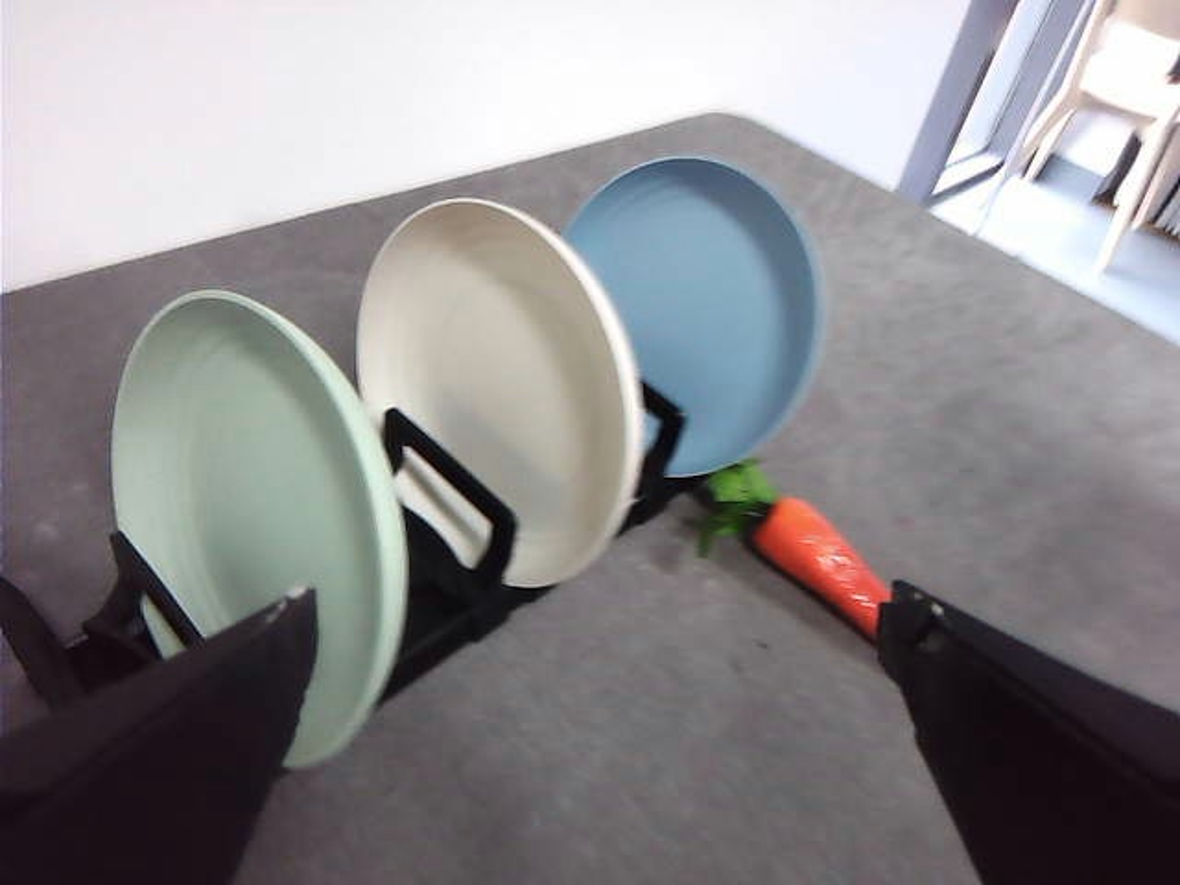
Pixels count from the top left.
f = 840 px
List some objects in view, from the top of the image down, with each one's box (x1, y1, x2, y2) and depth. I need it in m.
blue plate: [564, 159, 824, 476]; 0.536 m
cream plate: [358, 199, 642, 586]; 0.456 m
light green plate: [112, 291, 406, 767]; 0.396 m
black dish rack: [6, 384, 704, 706]; 0.453 m
orange toy carrot: [701, 459, 891, 640]; 0.509 m

